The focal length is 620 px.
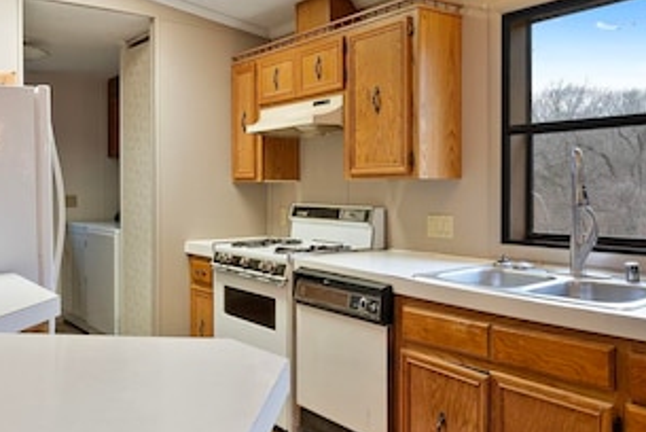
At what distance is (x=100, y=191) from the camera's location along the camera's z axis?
5.89 m

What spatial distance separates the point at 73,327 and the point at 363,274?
3.62 meters

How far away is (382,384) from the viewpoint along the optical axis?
8.64 ft

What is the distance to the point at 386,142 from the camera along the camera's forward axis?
3.03 meters

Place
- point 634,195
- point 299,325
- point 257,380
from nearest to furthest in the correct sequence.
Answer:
point 257,380, point 634,195, point 299,325

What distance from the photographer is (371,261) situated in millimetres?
2982

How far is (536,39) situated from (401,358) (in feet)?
5.16

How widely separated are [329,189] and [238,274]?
85cm

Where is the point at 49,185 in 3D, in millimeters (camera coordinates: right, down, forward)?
(-1142, -130, 2494)

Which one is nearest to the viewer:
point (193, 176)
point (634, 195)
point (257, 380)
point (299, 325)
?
point (257, 380)

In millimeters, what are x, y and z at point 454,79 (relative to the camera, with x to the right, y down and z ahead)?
(630, -672, 3045)

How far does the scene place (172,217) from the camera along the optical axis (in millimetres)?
4053

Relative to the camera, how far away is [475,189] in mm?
3049

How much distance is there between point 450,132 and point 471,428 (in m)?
1.39

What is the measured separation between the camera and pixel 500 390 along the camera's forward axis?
86.3 inches

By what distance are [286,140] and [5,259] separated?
2.08 meters

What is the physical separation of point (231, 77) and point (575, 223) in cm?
261

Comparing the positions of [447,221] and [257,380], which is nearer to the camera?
[257,380]

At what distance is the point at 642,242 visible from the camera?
8.30ft

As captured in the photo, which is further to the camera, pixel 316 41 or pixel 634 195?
pixel 316 41

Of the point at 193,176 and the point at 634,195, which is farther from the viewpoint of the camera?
the point at 193,176

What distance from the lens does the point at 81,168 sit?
18.9ft

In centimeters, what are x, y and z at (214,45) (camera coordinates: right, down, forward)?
(-76, -119, 421)
